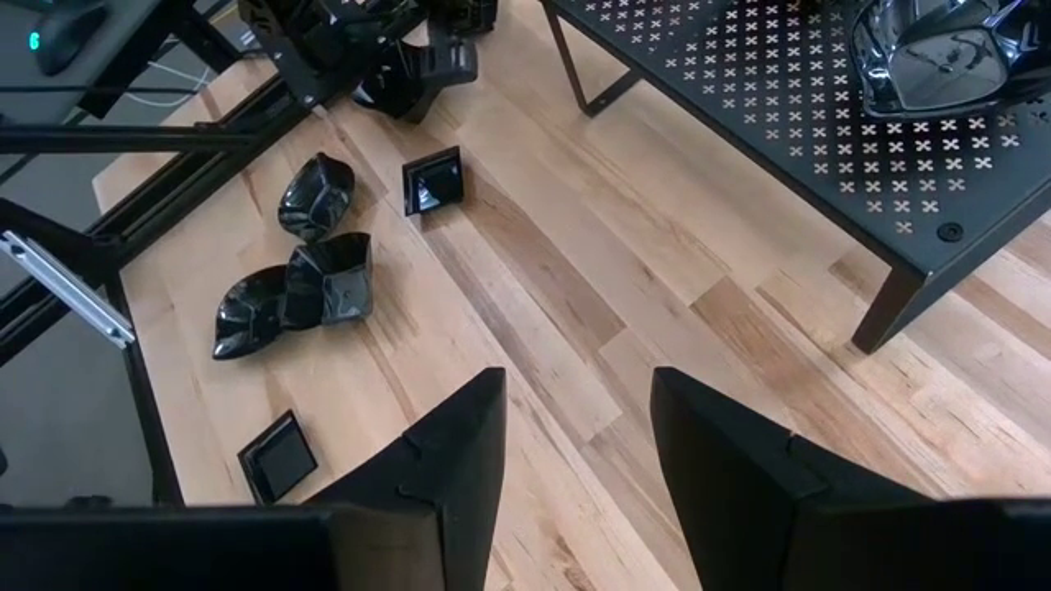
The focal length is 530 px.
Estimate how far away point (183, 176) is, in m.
0.633
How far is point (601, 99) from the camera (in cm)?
49.8
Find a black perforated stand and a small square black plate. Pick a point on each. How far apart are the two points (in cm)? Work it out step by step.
Black perforated stand: pixel (928, 186), depth ~ 24.9 cm
Small square black plate: pixel (279, 462), depth ~ 45.2 cm
Gap across the image ~ 44.9 cm
Depth gap = 45.2 - 24.9 = 20.3 cm
Total distance = sqrt(gap across the image**2 + depth gap**2) = sqrt(44.9**2 + 20.3**2) = 49.3 cm
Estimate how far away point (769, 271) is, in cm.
39.4
